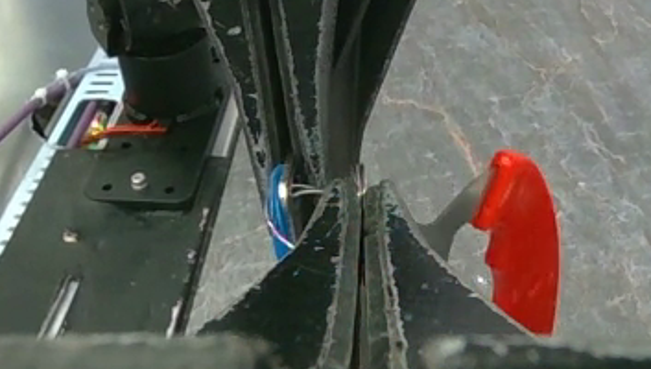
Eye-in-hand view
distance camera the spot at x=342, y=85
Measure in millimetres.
About 176 millimetres.
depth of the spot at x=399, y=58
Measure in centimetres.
I'd say 61.8 centimetres.
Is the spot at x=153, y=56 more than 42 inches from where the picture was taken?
No
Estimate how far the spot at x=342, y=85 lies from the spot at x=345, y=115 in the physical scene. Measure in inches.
That's roughly 0.3 inches.
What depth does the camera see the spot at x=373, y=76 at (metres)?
Approximately 0.192 metres.
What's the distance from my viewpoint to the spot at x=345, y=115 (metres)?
Around 0.180 metres.
